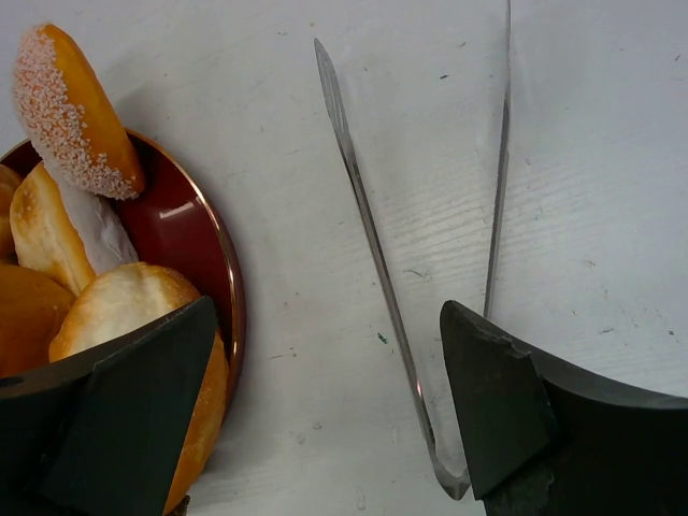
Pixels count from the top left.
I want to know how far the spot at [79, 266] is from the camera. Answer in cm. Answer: 28.7 cm
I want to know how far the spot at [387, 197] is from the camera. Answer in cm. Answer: 26.7 cm
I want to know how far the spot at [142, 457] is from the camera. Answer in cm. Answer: 9.8 cm
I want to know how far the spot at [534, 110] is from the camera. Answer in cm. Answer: 24.1 cm
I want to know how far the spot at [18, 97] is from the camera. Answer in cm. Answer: 25.5 cm
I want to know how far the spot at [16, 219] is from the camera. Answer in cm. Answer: 30.4 cm
